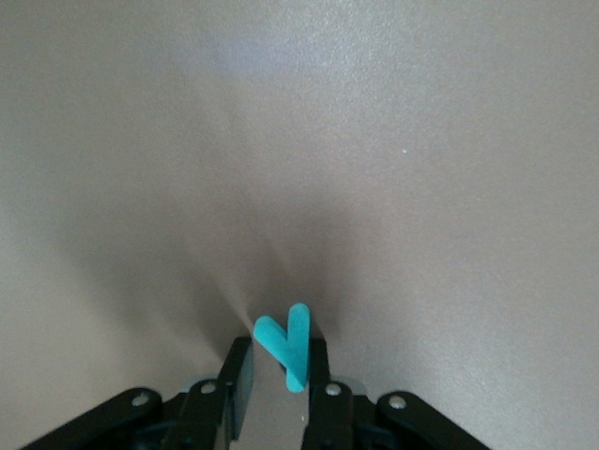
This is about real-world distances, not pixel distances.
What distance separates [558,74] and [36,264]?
22.3 cm

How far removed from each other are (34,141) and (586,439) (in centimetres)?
26.3

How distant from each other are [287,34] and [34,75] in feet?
0.330

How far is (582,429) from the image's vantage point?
6.26 inches

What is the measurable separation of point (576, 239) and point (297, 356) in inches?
4.80

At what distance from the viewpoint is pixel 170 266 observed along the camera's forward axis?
156mm

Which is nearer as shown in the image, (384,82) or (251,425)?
(384,82)

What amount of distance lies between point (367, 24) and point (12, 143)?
148mm

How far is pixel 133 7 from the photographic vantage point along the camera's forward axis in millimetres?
143

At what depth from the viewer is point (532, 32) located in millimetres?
140

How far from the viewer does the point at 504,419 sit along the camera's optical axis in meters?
0.160

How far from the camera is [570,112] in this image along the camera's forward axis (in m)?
0.143

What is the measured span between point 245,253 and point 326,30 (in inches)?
3.63

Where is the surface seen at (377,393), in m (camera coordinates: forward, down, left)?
(0.160, 0.072, -0.033)

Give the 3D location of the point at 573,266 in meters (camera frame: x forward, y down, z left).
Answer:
(0.150, 0.017, -0.112)

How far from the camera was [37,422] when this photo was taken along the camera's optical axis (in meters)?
0.168

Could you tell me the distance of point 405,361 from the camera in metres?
0.158

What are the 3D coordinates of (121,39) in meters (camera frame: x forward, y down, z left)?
(0.145, -0.072, 0.069)

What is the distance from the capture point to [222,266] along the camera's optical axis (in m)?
0.155
